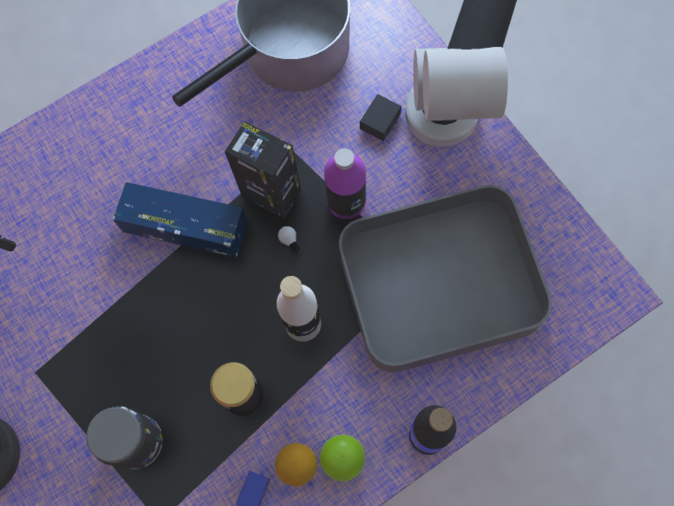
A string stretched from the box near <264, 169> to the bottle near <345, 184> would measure 0.13 m.
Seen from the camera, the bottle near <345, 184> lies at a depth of 1.25 m.
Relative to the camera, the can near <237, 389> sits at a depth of 1.17 m.
